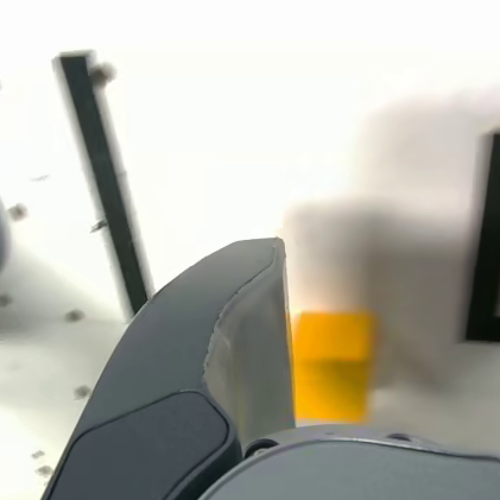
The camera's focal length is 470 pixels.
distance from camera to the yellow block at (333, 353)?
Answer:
22.0 cm
